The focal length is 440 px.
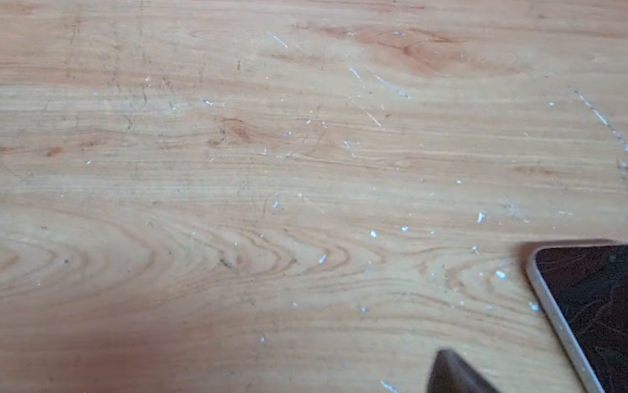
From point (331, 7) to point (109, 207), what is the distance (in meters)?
0.252

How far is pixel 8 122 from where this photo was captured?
0.239 meters

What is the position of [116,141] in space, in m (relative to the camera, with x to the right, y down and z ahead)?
(-0.121, -0.031, 0.251)

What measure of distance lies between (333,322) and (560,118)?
0.742 feet

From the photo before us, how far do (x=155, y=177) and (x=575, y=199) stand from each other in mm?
246

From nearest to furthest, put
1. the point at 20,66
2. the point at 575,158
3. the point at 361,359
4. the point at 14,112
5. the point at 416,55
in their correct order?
the point at 361,359, the point at 14,112, the point at 20,66, the point at 575,158, the point at 416,55

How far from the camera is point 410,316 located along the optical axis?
240 millimetres

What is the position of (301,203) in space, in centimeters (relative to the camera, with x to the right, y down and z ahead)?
(-0.9, 0.2, 26.0)

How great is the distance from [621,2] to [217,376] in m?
0.479

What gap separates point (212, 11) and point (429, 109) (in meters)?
0.181

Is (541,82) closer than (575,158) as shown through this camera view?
No

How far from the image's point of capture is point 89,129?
25.1 cm

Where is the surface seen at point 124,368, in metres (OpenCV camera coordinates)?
(-0.082, 0.069, 0.190)

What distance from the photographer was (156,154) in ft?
0.830

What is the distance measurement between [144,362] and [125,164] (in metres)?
0.104

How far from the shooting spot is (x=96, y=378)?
18.5 centimetres

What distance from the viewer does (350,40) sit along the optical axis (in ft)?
1.166

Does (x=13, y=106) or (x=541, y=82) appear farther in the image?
(x=541, y=82)

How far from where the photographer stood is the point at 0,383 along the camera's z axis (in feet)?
0.564

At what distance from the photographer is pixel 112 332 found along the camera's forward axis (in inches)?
7.70

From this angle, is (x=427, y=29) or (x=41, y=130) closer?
(x=41, y=130)

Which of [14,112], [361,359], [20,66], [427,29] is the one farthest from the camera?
[427,29]

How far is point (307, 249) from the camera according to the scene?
24.5 cm
